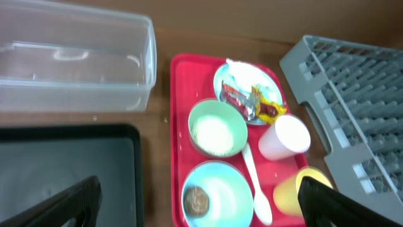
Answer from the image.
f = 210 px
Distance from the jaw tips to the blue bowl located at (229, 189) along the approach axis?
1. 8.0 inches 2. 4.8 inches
1. 8.0 inches
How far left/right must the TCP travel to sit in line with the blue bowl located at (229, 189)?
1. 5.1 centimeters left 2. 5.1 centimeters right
2. 5.1 centimeters right
